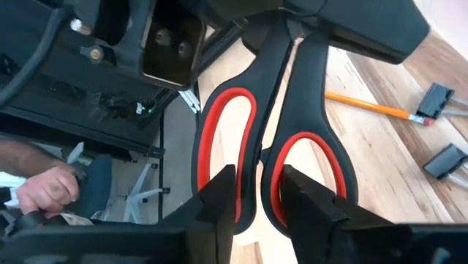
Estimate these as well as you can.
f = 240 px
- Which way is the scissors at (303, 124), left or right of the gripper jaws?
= right
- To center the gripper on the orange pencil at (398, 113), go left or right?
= right
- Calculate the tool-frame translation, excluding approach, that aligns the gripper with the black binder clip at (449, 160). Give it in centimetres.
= right 18.5, down 4.5
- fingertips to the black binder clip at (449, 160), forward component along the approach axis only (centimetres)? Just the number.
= 9.9
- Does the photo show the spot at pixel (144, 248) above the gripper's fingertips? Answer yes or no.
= No
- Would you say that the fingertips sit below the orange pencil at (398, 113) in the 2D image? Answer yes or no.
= Yes
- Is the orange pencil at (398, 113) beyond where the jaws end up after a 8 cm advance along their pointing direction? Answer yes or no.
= Yes
